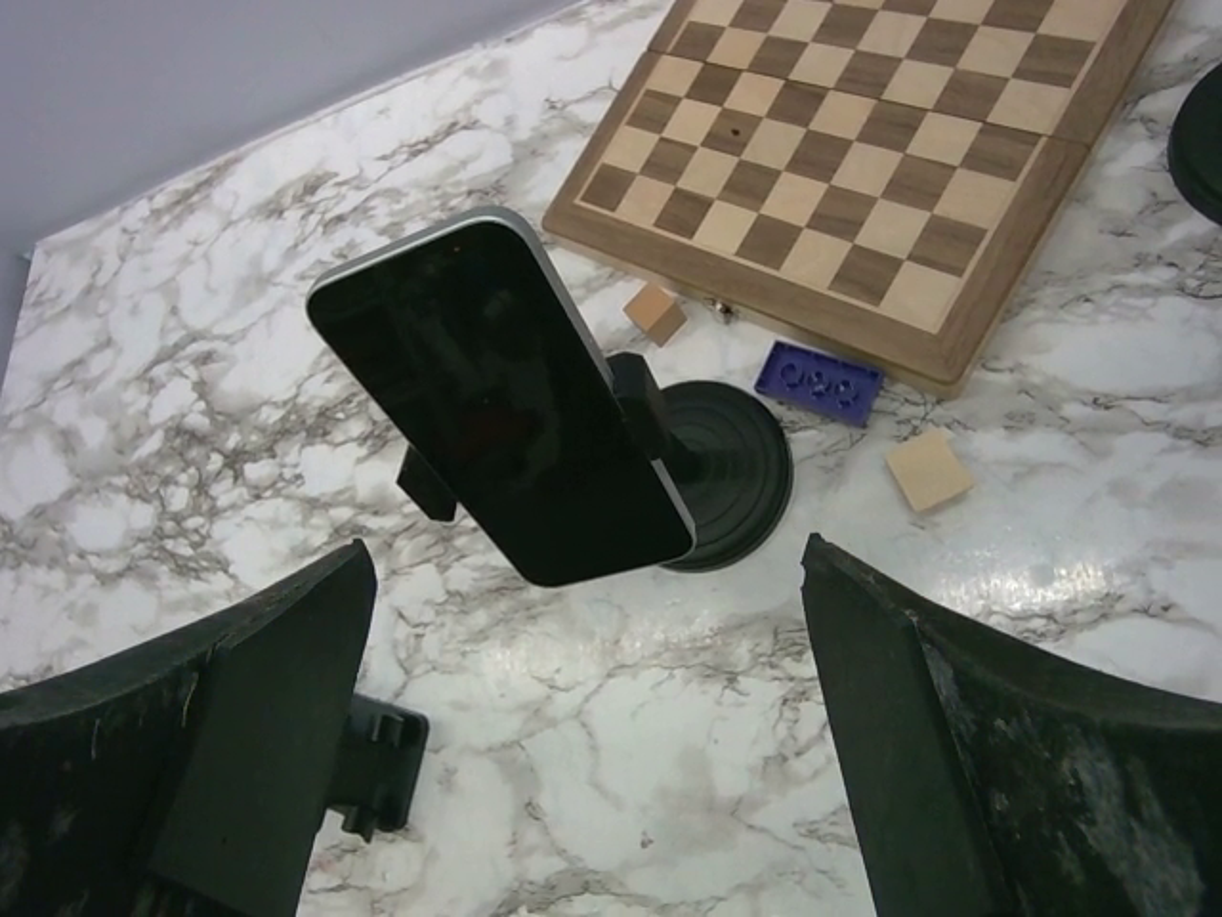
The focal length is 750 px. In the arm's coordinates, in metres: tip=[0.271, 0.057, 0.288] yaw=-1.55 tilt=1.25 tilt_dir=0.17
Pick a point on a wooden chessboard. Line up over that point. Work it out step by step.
Wooden chessboard: at (850, 170)
Spot straight below the gripper: (815, 664)
Gap right in the picture ≈ 0.053 m
Gap up in the picture ≈ 0.269 m
Picture right, in the arm's axes = (cos(yaw), sin(yaw)) = (cos(-1.55), sin(-1.55)) = (0.021, -1.000)
Picture up, in the arm's axes = (-sin(yaw), cos(yaw)) = (1.000, 0.021)
Move = gap right * picture right + gap up * picture up = 0.053 * (0.021, -1.000) + 0.269 * (1.000, 0.021) = (0.270, -0.047) m
New position = tip + move = (0.271, 0.057) + (0.270, -0.047) = (0.541, 0.010) m
Distance to move = sqrt(0.270^2 + (-0.047)^2) = 0.274 m
Already lined up (within 0.02 m)? 0.274 >= 0.02, so no
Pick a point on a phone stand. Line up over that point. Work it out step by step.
Phone stand: at (722, 449)
Spot straight below the gripper: (815, 664)
Gap right in the picture ≈ -0.036 m
Gap up in the picture ≈ 0.117 m
Picture right, in the arm's axes = (cos(yaw), sin(yaw)) = (cos(-1.55), sin(-1.55)) = (0.021, -1.000)
Picture up, in the arm's axes = (-sin(yaw), cos(yaw)) = (1.000, 0.021)
Move = gap right * picture right + gap up * picture up = -0.036 * (0.021, -1.000) + 0.117 * (1.000, 0.021) = (0.116, 0.038) m
New position = tip + move = (0.271, 0.057) + (0.116, 0.038) = (0.387, 0.095) m
Distance to move = sqrt(0.116^2 + 0.038^2) = 0.122 m
Already lined up (within 0.02 m)? 0.122 >= 0.02, so no
